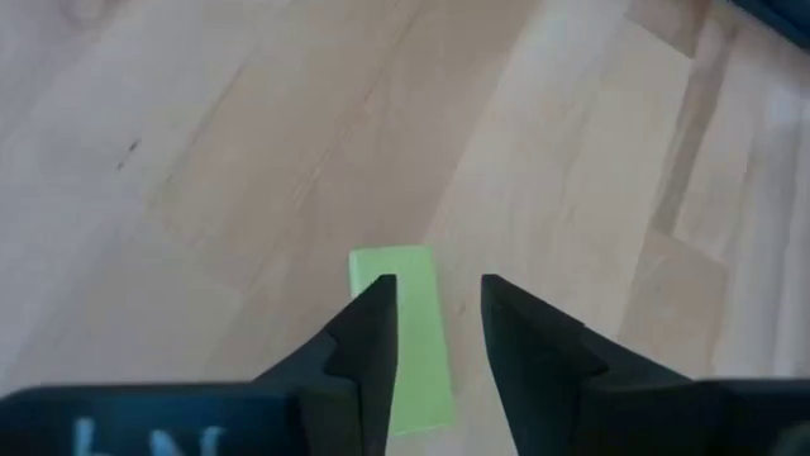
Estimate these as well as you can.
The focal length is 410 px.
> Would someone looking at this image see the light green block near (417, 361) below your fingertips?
yes
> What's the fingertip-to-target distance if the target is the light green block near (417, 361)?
5 centimetres
